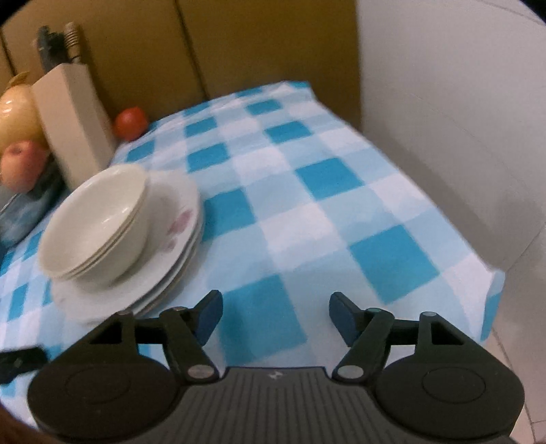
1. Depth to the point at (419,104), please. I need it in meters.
0.389 meters
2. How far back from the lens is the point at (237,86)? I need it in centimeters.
46.3 centimeters
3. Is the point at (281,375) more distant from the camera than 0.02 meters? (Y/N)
Y
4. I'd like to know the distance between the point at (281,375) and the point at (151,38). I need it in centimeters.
54.8 centimeters
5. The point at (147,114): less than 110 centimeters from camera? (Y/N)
Y
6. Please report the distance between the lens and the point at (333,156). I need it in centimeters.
27.4 centimeters
